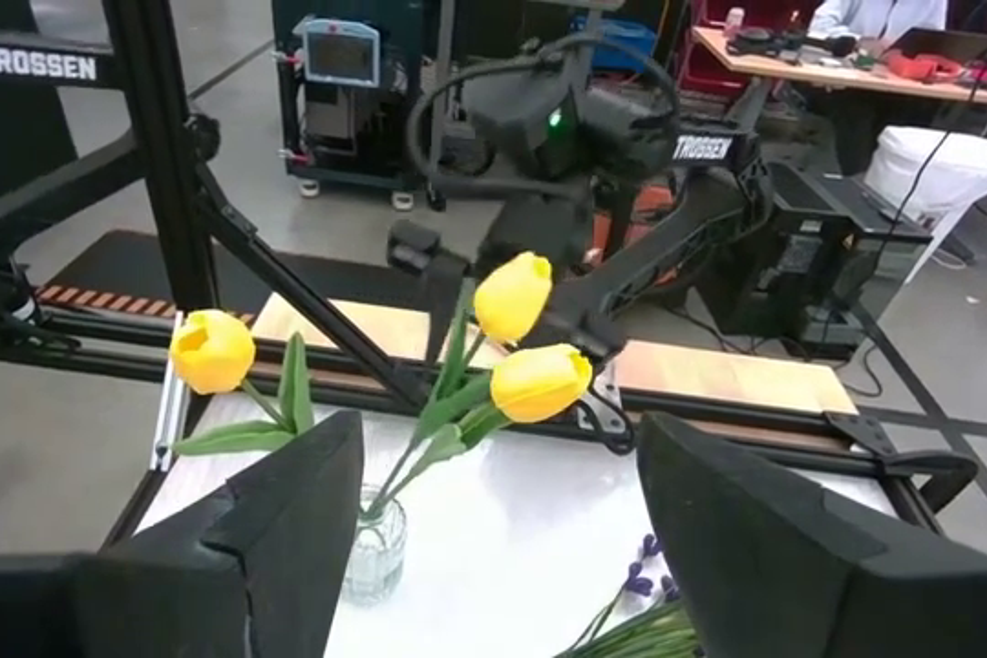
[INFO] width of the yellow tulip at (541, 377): 3.4 centimeters
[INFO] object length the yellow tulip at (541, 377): 4.9 centimeters
